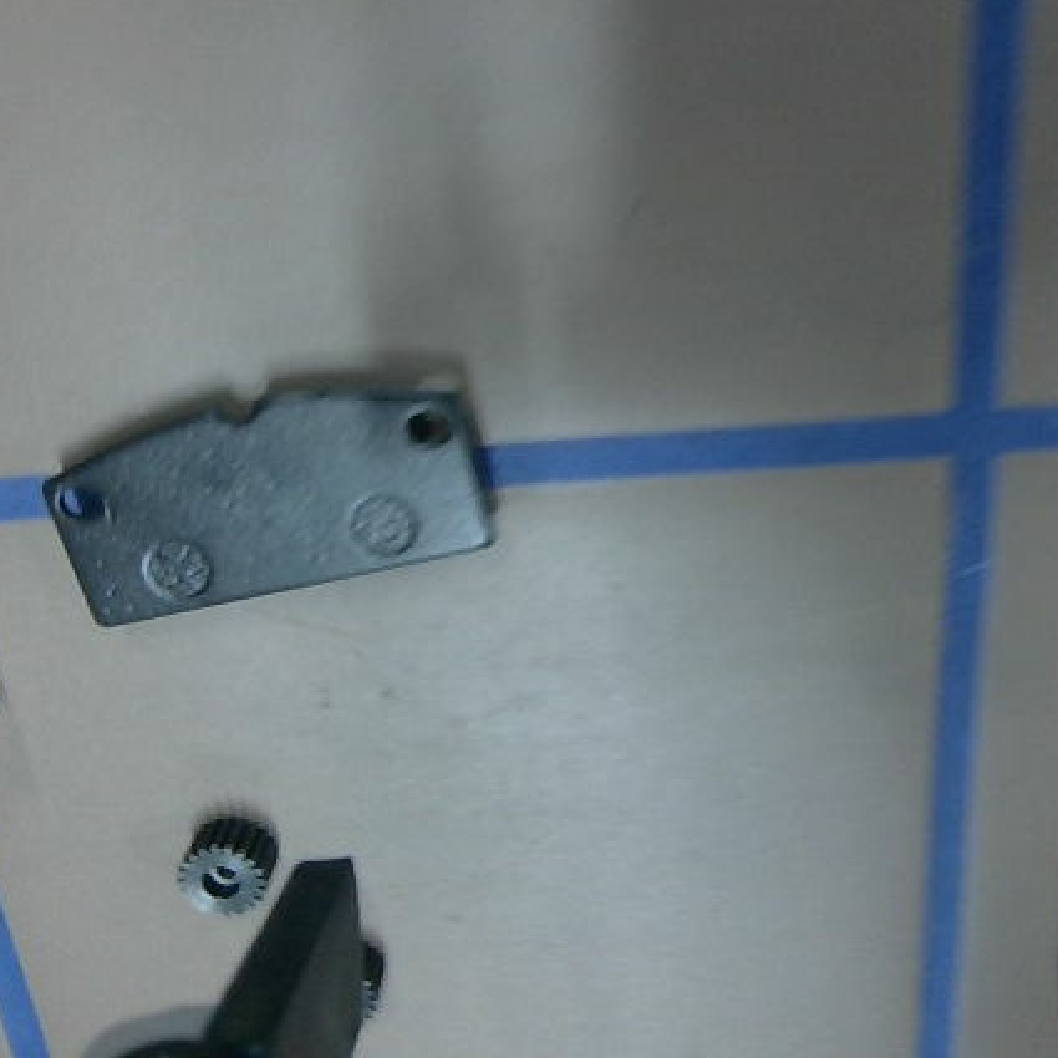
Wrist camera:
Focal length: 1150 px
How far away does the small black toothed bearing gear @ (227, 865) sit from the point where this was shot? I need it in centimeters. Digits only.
27.2
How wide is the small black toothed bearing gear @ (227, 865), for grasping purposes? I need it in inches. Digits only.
0.8
